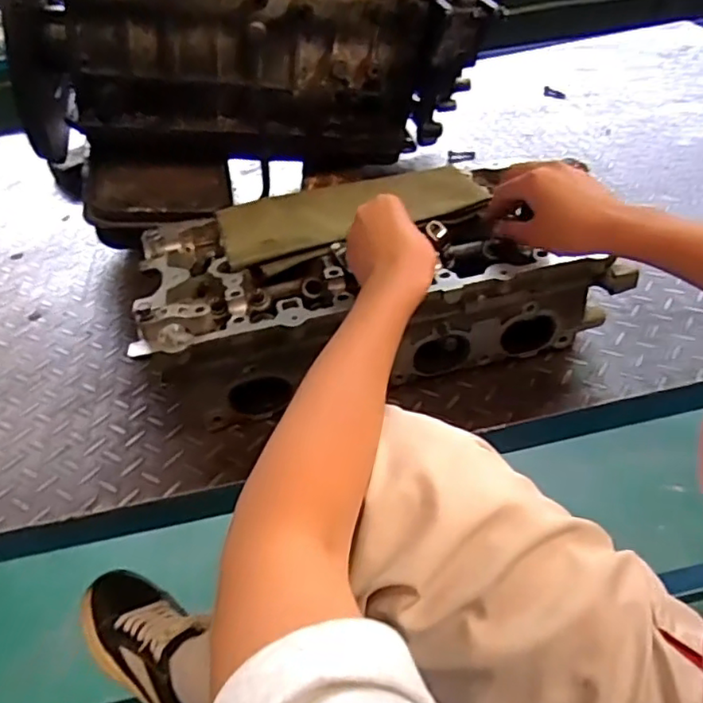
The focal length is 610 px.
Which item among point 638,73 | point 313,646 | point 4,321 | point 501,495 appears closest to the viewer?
point 313,646

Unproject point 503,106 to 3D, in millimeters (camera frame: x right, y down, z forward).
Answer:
(298, -478, 1200)

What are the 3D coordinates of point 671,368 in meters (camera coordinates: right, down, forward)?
(0.317, 0.017, 0.609)

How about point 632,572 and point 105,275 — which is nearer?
point 632,572

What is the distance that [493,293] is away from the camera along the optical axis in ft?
1.790

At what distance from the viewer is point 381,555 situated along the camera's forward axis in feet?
1.062

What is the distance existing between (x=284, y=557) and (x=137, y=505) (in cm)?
31.4

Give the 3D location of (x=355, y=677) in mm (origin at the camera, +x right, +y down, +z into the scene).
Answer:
(1, 105, 199)

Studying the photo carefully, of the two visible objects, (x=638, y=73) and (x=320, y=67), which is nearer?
(x=320, y=67)

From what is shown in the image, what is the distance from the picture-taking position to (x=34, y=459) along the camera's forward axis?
601mm

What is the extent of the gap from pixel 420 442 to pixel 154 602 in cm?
50.8

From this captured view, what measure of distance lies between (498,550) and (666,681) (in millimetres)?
123

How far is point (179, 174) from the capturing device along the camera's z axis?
88.3cm

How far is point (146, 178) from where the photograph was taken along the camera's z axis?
33.42 inches

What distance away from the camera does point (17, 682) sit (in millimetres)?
1132

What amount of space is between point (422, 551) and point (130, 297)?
63.2cm

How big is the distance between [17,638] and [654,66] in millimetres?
1711

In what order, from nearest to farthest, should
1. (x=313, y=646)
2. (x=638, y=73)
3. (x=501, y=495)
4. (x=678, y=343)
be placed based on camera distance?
(x=313, y=646), (x=501, y=495), (x=678, y=343), (x=638, y=73)

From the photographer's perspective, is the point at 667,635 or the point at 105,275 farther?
the point at 105,275

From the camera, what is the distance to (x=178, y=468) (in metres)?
0.576

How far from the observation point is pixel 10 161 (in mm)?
1202

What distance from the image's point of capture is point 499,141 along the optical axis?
1082mm

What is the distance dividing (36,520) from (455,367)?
415mm
